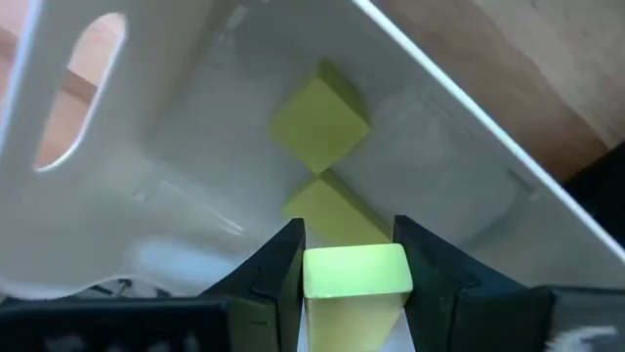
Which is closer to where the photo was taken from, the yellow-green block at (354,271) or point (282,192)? yellow-green block at (354,271)
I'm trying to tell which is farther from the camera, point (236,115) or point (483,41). point (236,115)
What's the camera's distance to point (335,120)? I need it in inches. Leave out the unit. 5.2
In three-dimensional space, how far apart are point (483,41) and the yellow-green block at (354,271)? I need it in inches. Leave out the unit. 4.6
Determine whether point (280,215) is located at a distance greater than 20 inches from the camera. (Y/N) N
